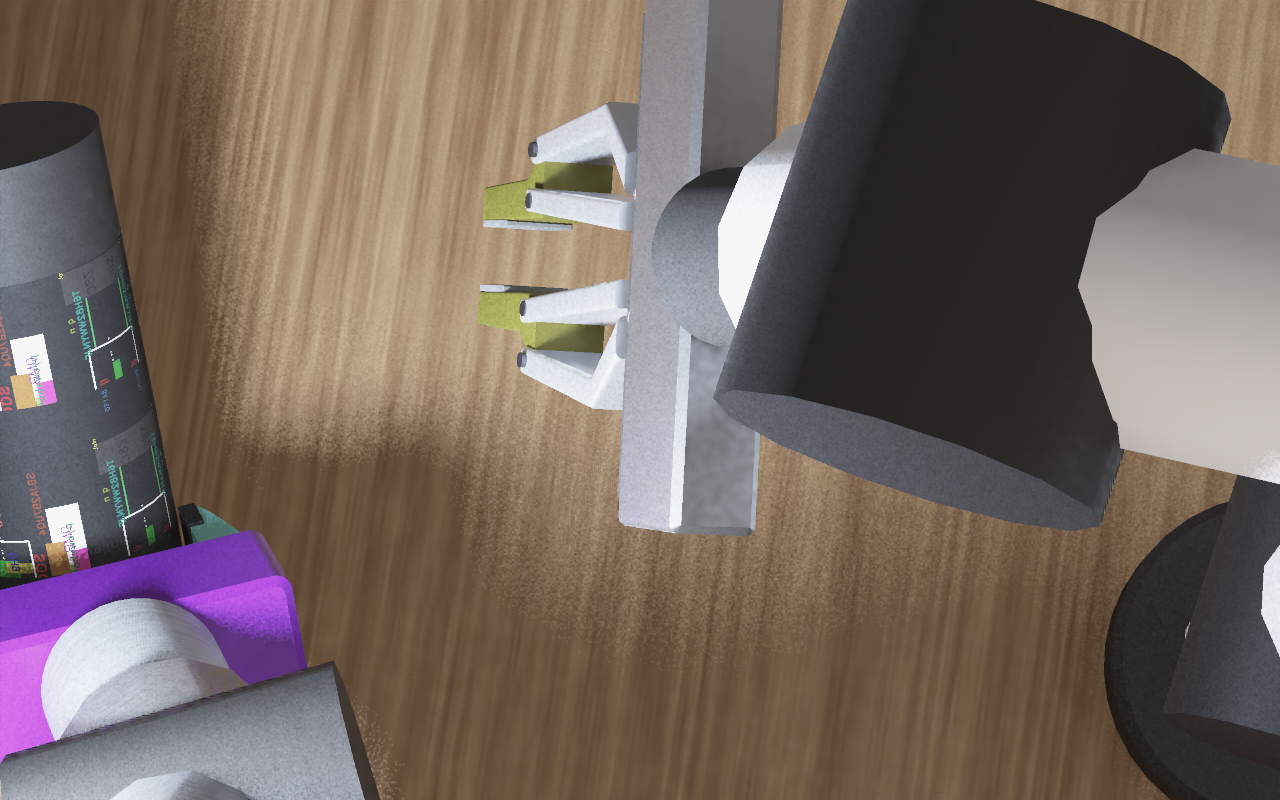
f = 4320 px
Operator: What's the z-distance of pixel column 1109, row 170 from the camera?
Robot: Roughly 0.983 metres.
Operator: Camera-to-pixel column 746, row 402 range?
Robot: Roughly 1.007 metres.
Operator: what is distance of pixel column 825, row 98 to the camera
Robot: Roughly 1.014 metres.
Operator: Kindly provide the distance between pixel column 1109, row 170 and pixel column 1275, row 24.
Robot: Roughly 0.711 metres.
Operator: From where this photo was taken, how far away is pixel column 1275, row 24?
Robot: Roughly 1.674 metres.
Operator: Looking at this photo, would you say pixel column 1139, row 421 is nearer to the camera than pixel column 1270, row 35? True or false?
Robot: True.
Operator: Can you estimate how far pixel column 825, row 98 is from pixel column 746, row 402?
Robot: Roughly 0.074 metres.
